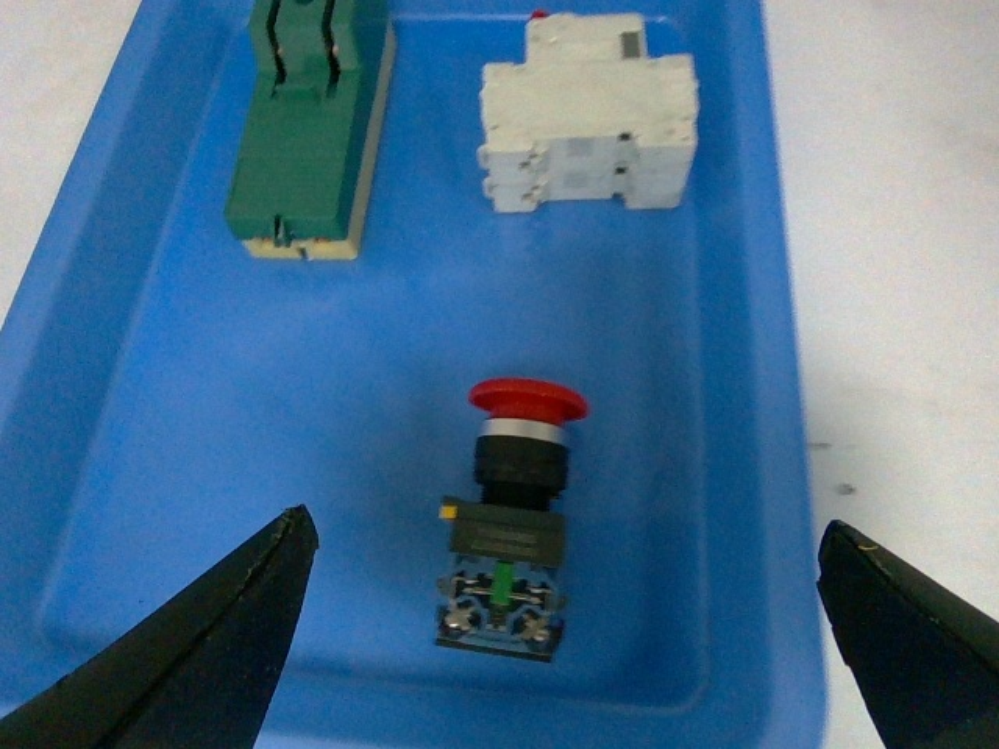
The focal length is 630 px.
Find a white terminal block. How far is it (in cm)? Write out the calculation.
Pixel: (584, 119)
Edges: (481, 114), (698, 108)
Apparent span = sqrt((698 - 481)^2 + (114 - 108)^2) = 217 px
Physical span: about 7.7 cm
Distance = focal length * physical span / apparent span = 630 * 7.7 / 217 = 22.4 cm
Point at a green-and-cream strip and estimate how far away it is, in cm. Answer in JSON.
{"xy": [306, 134], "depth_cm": 23.4}
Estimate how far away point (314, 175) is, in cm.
22.7
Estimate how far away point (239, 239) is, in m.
0.232
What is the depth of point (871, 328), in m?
0.230
